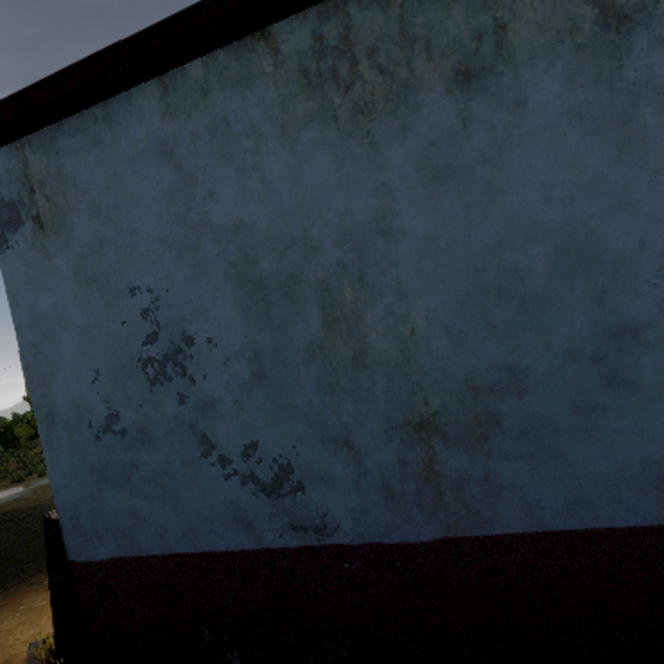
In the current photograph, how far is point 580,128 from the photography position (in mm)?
3042

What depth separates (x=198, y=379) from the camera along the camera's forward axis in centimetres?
382

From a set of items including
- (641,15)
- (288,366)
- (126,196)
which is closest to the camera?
(641,15)

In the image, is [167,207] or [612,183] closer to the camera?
[612,183]

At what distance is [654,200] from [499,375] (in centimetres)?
112

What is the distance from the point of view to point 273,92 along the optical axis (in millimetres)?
3546

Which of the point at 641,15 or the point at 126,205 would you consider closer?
the point at 641,15

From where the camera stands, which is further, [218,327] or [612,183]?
[218,327]

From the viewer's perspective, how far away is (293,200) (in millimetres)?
3539

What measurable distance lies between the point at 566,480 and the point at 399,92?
90.9 inches

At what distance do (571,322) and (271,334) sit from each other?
172 centimetres

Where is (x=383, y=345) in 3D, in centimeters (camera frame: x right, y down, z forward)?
(29, 9, 341)

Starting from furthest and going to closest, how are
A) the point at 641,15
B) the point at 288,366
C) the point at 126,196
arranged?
the point at 126,196
the point at 288,366
the point at 641,15

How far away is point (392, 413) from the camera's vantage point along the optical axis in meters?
3.41

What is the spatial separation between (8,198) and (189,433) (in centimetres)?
226

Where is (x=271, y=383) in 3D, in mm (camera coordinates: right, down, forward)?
(-390, 333, 3644)

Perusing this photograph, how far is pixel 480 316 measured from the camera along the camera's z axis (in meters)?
3.23

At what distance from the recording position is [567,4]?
304 centimetres

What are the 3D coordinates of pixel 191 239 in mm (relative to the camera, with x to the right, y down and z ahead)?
(-930, -598, 3776)

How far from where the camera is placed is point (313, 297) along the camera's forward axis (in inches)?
139

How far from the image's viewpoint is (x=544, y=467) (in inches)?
124

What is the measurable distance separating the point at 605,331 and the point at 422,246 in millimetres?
1048

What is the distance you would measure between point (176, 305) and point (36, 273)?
1238 millimetres
